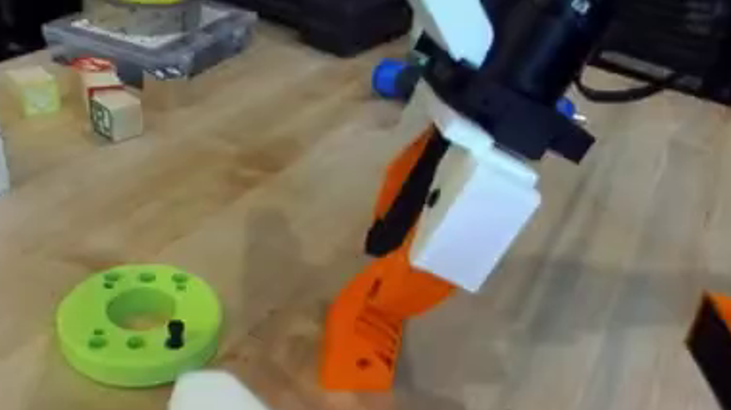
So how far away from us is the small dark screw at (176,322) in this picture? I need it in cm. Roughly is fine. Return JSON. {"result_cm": 37}
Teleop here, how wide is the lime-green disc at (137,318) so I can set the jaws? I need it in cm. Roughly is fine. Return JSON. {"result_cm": 9}
